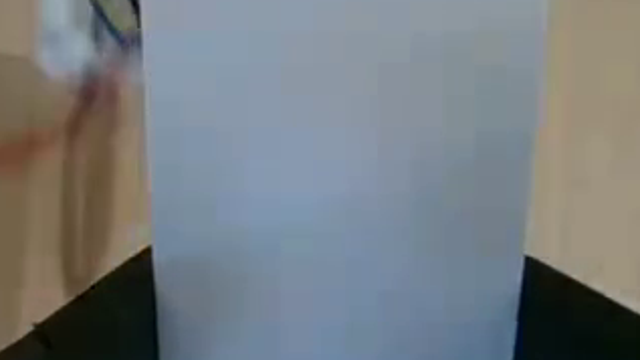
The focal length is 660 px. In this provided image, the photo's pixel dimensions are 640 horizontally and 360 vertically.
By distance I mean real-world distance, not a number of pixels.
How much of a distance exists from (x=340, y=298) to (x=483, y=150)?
0.028 metres

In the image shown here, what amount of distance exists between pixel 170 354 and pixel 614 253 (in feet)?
0.942

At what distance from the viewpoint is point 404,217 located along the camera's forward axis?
8.9 centimetres

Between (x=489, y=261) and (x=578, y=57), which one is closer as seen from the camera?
(x=489, y=261)

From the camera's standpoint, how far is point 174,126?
0.084m

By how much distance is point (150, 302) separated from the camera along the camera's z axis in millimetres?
83

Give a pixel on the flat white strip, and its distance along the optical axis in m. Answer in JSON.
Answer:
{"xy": [342, 150], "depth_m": 0.087}

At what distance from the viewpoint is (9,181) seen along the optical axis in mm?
197

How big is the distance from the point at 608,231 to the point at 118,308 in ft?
0.962

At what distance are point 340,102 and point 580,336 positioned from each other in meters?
0.040

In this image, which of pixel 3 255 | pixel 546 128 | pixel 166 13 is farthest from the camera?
pixel 546 128

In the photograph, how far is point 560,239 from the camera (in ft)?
1.006

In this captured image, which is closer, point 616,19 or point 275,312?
point 275,312

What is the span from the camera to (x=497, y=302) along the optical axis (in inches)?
3.60

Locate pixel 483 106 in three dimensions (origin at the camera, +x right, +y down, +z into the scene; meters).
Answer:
(0.021, -0.010, 0.087)

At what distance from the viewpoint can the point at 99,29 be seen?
0.209 m

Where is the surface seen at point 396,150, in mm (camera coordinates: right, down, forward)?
(10, -4, 87)

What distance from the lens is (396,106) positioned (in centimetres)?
8.6
